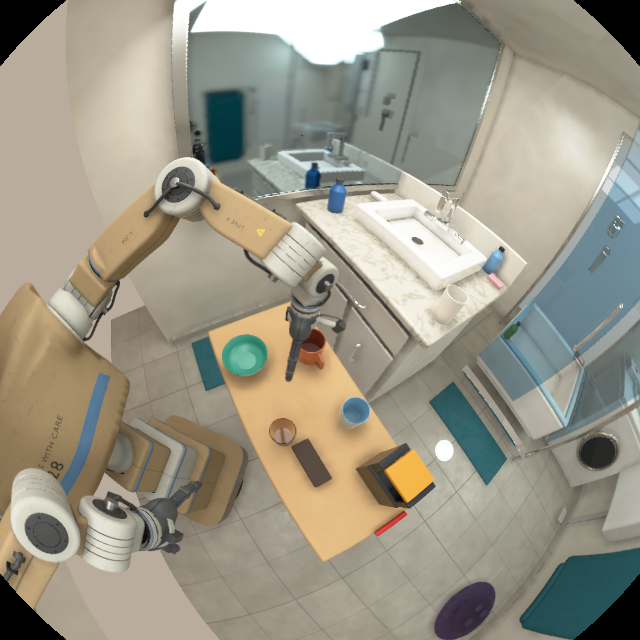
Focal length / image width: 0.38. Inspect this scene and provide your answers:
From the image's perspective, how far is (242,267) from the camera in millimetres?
1482

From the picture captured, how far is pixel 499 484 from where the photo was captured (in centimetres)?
116.5

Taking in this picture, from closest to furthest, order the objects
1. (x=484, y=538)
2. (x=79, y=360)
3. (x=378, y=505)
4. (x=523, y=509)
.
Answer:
(x=79, y=360), (x=378, y=505), (x=484, y=538), (x=523, y=509)

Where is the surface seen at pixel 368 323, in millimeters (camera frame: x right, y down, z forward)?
(230, 17, 1153)

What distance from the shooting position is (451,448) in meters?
1.351

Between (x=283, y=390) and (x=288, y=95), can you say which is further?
(x=288, y=95)

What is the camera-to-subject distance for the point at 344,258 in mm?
1048

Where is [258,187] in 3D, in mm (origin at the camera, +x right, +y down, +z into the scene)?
(-301, -649, 1060)

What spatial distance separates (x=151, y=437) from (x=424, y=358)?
1.404 m

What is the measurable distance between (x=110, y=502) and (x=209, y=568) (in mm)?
1417

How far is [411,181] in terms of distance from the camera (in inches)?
54.28

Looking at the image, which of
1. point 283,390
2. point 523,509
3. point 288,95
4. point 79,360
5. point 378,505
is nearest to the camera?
point 79,360

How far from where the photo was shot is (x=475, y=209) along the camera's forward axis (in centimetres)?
202.3

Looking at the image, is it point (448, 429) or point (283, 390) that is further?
point (448, 429)

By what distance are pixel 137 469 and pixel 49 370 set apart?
0.423m

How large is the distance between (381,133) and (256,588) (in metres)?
2.662

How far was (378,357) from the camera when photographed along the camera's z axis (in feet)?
3.719

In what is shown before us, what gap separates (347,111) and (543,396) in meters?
2.060

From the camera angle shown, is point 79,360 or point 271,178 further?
point 271,178

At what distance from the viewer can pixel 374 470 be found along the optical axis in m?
0.472

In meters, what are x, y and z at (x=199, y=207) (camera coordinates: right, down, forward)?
(-0.174, -0.163, 0.301)

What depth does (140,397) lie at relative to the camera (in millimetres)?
1312

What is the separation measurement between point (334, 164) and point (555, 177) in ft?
6.374
